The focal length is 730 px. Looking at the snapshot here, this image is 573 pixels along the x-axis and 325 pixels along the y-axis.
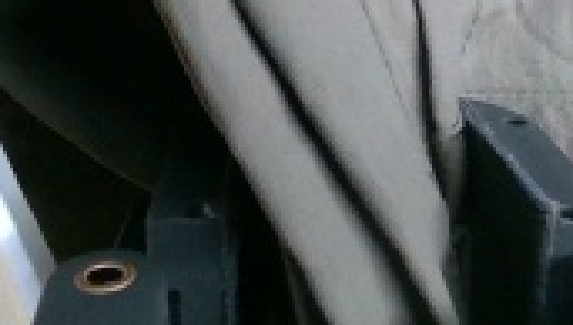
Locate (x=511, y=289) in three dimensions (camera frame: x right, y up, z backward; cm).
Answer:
(2.3, -1.3, -7.7)

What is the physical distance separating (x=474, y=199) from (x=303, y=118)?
2.4cm

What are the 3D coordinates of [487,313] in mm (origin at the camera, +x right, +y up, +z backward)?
(22, -17, -82)

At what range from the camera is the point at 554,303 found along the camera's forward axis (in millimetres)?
72

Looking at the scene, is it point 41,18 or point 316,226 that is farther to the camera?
point 41,18

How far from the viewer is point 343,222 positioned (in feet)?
0.255

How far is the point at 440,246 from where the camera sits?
0.267 feet

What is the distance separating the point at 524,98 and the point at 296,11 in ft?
0.151

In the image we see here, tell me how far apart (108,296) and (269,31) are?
1.26 inches

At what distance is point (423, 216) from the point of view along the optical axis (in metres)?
0.081

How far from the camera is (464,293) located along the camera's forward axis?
0.084 metres

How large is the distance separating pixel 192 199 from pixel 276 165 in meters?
0.010

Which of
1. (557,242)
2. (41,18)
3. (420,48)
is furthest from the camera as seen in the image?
(41,18)

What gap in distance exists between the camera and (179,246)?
2.99 inches

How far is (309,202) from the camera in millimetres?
77

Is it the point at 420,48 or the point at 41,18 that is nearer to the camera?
the point at 420,48

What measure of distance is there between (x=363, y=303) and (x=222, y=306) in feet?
0.049

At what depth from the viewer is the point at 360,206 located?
0.260ft

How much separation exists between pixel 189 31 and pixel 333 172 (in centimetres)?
2.2

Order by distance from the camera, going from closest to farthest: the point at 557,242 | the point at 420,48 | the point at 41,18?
the point at 557,242, the point at 420,48, the point at 41,18

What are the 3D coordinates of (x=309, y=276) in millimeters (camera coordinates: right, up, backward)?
(2, -11, -75)

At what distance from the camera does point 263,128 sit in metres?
0.077
